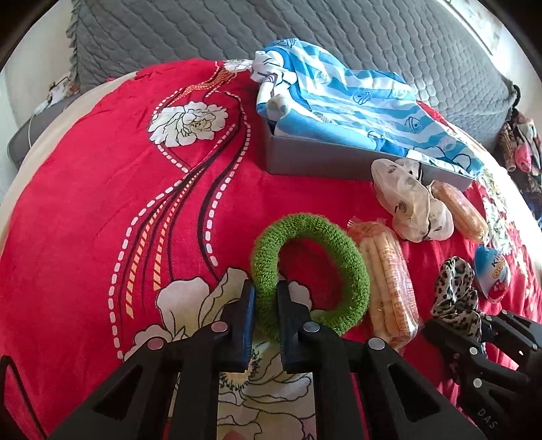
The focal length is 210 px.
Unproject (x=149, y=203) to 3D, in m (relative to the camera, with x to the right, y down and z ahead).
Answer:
(-0.086, -0.021, 0.133)

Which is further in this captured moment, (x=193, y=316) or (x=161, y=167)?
(x=161, y=167)

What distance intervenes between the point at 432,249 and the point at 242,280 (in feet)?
0.53

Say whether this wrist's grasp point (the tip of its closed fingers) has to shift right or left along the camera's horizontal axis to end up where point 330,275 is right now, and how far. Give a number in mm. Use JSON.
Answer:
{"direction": "right", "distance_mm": 42}

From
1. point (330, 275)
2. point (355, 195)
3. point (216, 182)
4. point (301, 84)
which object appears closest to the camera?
point (330, 275)

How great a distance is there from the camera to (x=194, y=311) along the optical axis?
0.351 feet

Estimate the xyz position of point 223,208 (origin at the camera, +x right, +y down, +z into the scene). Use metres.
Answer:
(-0.032, -0.017, 0.149)

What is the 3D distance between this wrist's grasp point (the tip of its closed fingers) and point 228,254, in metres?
0.03

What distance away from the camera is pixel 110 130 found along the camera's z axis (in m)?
0.16

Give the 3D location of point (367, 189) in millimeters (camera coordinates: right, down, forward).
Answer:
(97, -41, 184)

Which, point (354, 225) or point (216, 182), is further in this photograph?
point (216, 182)

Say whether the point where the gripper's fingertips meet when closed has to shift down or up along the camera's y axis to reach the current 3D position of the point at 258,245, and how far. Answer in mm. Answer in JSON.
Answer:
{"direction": "up", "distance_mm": 27}

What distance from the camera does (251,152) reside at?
183 millimetres

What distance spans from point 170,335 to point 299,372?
0.07 metres

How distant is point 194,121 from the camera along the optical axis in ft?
0.63

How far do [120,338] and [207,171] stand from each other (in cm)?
13.6

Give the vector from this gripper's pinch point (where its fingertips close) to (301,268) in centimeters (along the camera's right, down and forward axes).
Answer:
(2.2, -1.1, 0.4)

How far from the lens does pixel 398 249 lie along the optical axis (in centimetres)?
12.5

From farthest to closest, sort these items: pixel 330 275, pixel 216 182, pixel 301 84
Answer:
pixel 301 84 > pixel 216 182 > pixel 330 275

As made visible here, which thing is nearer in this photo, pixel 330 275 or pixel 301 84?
pixel 330 275

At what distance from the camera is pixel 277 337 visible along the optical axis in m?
0.11

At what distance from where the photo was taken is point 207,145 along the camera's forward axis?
0.577 feet

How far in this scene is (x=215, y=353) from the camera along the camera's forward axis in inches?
2.64

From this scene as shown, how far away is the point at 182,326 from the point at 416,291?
0.540ft

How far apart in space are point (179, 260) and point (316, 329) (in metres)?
0.09

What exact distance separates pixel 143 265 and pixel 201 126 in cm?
15.1

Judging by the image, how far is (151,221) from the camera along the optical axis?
0.13m
